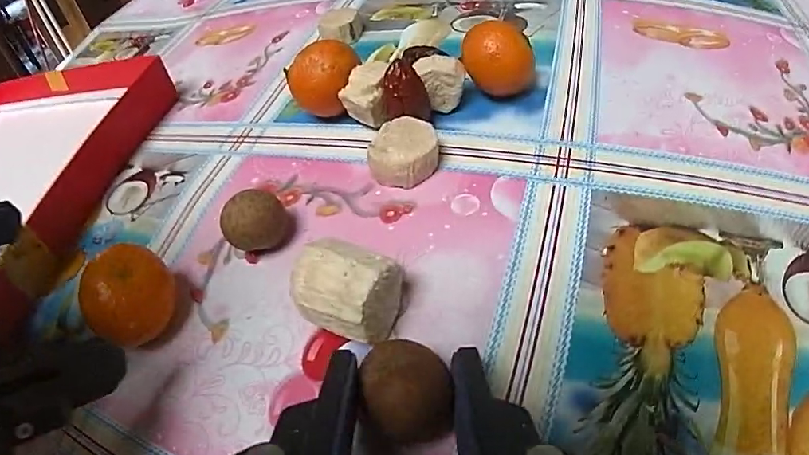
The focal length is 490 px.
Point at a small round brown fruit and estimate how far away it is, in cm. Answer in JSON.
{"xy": [406, 389], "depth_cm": 10.9}
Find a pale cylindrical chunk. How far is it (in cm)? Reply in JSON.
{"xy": [349, 292], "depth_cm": 12.5}
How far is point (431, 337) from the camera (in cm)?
13.7
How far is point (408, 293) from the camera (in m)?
0.147
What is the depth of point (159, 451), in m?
0.128
